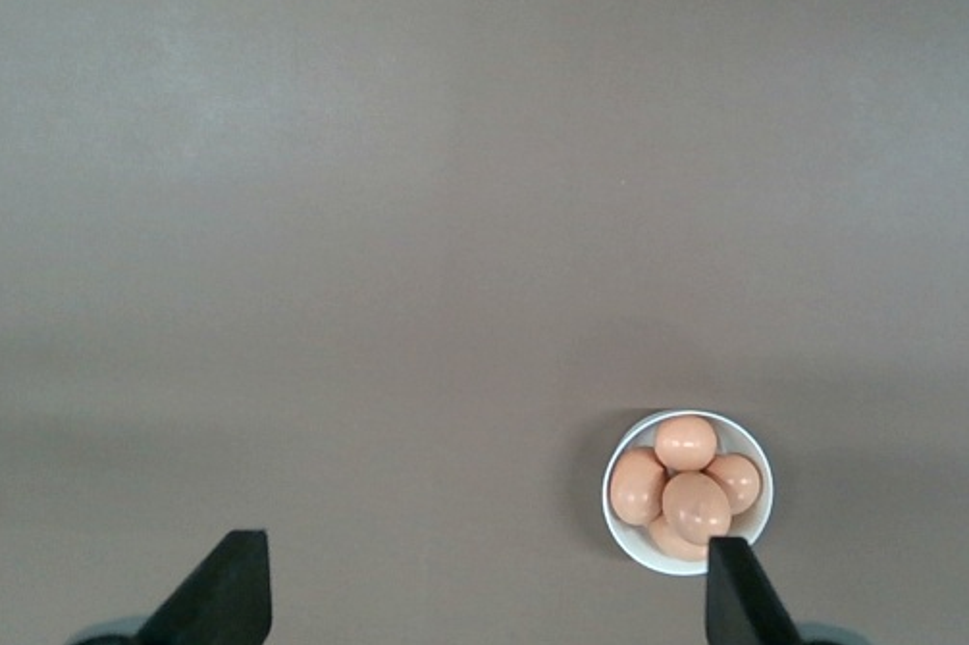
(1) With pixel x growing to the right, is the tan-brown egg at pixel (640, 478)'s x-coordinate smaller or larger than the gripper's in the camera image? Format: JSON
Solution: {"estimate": "larger"}
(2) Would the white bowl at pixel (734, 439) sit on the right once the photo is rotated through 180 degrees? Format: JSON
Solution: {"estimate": "no"}
